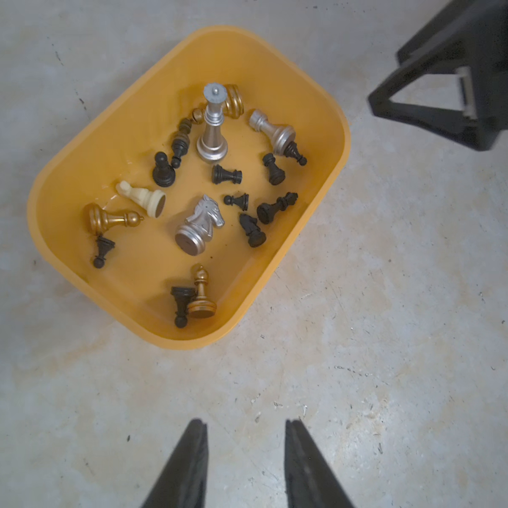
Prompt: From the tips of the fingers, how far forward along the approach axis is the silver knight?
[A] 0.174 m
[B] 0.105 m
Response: A

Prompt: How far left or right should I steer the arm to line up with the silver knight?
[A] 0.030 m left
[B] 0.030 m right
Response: A

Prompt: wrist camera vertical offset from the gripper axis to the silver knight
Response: 0.005 m up.

